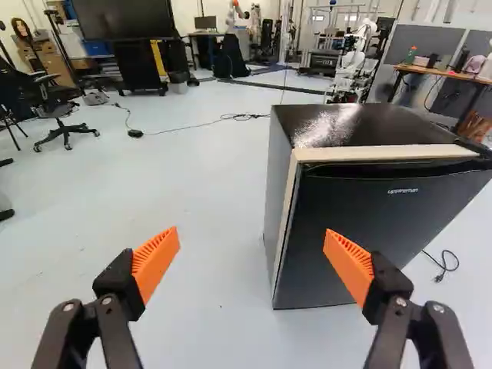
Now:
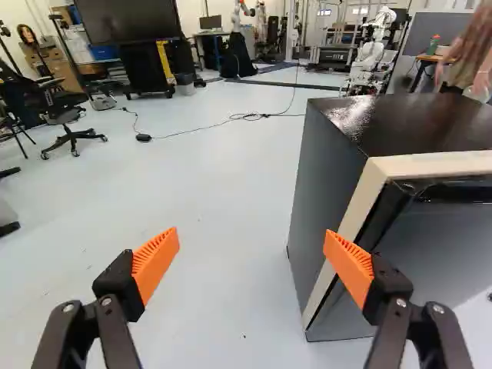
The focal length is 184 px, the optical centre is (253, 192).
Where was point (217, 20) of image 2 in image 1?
[212, 21]
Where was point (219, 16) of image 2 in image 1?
[214, 17]
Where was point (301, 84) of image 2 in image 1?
[290, 87]
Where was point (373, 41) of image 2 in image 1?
[355, 50]
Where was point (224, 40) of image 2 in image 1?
[219, 40]
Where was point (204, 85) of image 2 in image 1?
[197, 84]
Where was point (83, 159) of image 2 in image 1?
[76, 152]
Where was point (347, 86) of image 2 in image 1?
[332, 91]
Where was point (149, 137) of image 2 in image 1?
[141, 133]
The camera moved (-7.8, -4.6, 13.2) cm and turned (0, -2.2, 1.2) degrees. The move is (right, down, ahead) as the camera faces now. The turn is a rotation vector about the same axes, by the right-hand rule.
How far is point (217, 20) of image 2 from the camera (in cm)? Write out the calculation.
Match in image 1: (212, 21)
Lens distortion: small
Without the rotation = (212, 21) rotated by (0, 2.2, -1.2) degrees = (216, 23)
Shift in y = 23 − 20 = 3 px, too small to triangulate
Depth ≈ 500.0 cm
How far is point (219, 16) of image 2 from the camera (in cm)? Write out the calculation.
Match in image 1: (214, 17)
Lens distortion: small
Without the rotation = (214, 17) rotated by (0, 2.2, -1.2) degrees = (218, 19)
Shift in y = 19 − 16 = 3 px, too small to triangulate
Depth ≈ 491.6 cm
